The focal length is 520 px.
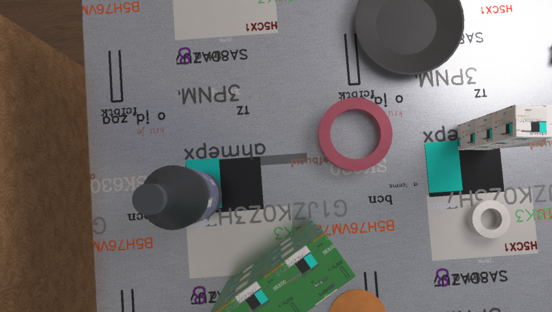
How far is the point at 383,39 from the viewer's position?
80.2 centimetres

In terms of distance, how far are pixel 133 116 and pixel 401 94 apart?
0.42 m

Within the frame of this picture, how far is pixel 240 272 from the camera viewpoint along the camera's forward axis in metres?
0.77

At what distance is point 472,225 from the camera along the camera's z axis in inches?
30.37

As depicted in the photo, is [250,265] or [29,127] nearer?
[250,265]

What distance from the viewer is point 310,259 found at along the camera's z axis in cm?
56.6

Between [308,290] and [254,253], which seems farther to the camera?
[254,253]

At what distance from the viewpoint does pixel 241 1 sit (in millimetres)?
810

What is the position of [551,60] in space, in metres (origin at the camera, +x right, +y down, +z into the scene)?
(0.425, -0.147, 0.797)

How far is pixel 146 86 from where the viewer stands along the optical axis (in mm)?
802

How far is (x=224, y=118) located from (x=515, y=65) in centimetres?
45.9

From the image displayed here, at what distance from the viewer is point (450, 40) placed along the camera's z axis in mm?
788

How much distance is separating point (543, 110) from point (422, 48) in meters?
0.24

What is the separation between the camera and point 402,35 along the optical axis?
2.631ft

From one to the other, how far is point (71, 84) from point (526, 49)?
0.97m

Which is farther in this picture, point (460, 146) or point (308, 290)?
point (460, 146)

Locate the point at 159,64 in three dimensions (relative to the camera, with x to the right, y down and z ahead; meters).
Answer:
(-0.181, -0.142, 0.804)
